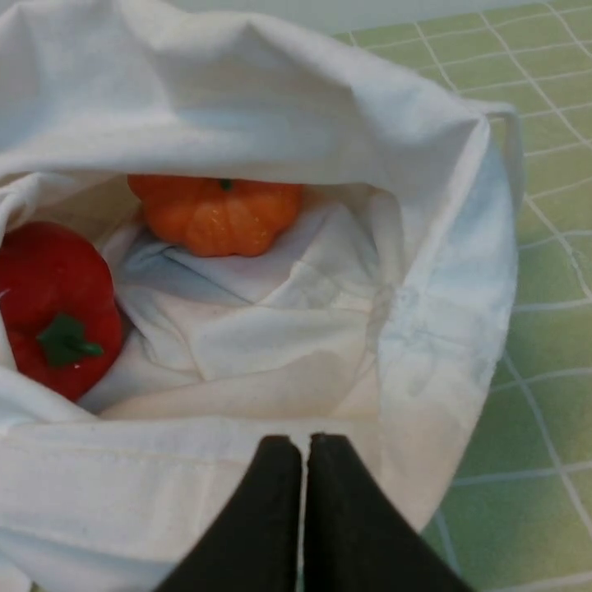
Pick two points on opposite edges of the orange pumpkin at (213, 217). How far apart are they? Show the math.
Real size ≈ 6.1 cm
Opposite edges: (142, 214), (295, 222)
Apparent size = √((295 - 142)² + (222 - 214)²) = 153 px
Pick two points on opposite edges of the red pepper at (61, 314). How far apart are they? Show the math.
Real size ≈ 7.1 cm
Opposite edges: (36, 221), (83, 395)
Apparent size = √((83 - 36)² + (395 - 221)²) = 180 px
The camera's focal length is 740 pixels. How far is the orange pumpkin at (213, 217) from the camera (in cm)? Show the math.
Distance from the camera = focal length · real size / apparent size = 740 · 6.1 / 153 = 29.5 cm
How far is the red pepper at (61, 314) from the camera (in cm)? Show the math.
Distance from the camera = focal length · real size / apparent size = 740 · 7.1 / 180 = 29.2 cm
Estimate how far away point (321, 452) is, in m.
0.106
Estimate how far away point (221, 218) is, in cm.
28.1
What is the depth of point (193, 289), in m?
0.318
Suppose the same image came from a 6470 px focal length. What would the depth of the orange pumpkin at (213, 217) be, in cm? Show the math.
Distance from the camera = focal length · real size / apparent size = 6470 · 6.1 / 153 = 258.0 cm
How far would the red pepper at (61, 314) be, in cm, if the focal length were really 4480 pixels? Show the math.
Distance from the camera = focal length · real size / apparent size = 4480 · 7.1 / 180 = 176.7 cm
